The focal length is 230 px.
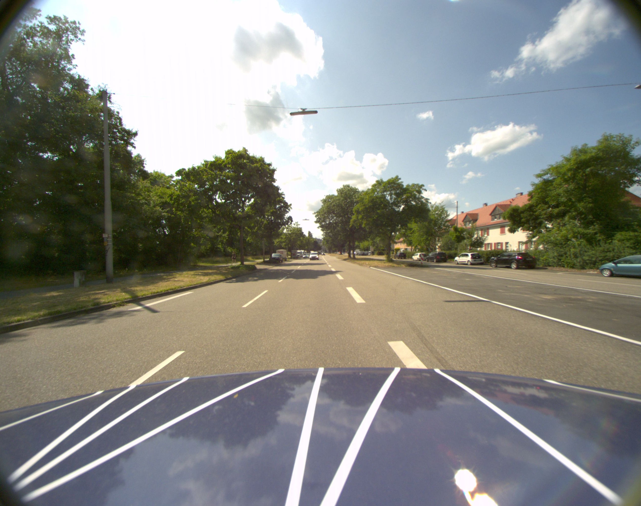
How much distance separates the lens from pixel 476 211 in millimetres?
52396

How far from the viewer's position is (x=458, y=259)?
2944 cm

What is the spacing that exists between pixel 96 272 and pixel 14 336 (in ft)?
44.8

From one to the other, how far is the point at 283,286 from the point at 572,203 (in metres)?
23.0

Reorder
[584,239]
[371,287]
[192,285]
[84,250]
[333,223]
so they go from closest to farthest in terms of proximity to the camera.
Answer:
[371,287]
[192,285]
[84,250]
[584,239]
[333,223]

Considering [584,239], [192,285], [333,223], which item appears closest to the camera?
[192,285]

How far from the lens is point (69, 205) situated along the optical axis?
13.8 meters

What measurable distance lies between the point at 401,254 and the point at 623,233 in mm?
36842

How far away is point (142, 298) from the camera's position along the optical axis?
8463mm

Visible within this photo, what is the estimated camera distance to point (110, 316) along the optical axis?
263 inches

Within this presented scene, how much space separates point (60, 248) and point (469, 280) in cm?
2281

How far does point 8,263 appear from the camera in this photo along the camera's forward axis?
40.8 ft

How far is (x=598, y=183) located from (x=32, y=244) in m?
40.7

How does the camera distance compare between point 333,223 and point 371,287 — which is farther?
point 333,223

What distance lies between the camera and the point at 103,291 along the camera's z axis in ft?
31.8

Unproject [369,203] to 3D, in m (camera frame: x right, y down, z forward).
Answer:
(5.42, -5.91, 25.79)

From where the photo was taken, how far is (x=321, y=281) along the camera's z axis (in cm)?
1260

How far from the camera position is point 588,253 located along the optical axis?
1701cm

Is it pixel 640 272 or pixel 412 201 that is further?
pixel 412 201

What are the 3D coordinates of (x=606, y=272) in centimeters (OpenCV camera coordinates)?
(1790, 107, 1417)

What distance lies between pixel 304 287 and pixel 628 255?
21.0 meters

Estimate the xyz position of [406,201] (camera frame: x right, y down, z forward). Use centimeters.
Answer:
(886, -559, 2353)

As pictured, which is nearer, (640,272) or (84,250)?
(640,272)
